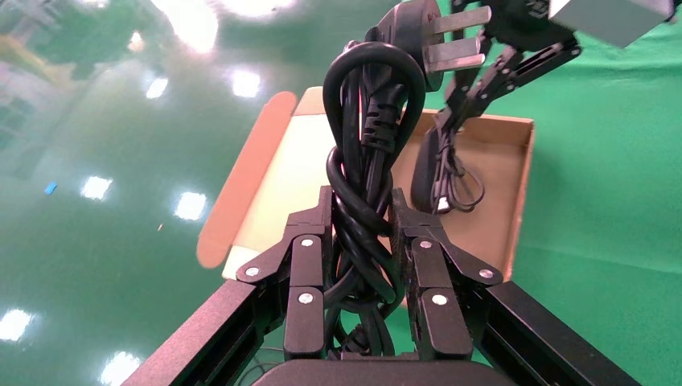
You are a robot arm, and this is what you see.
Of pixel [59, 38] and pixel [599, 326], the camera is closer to pixel [599, 326].
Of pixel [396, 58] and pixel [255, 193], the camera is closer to pixel [396, 58].
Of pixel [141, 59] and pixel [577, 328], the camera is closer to pixel [577, 328].
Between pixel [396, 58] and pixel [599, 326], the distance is 356 mm.
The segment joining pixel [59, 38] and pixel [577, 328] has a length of 1303 mm.
